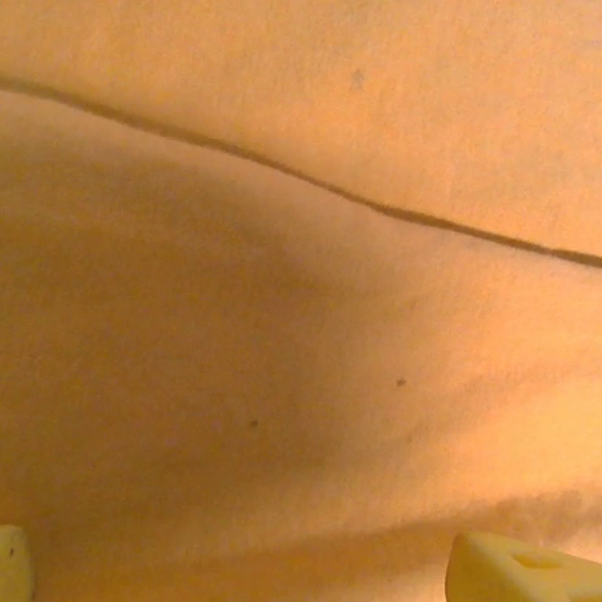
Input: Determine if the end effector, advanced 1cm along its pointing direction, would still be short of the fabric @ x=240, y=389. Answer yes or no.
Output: yes
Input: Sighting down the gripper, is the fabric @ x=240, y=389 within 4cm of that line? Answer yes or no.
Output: yes
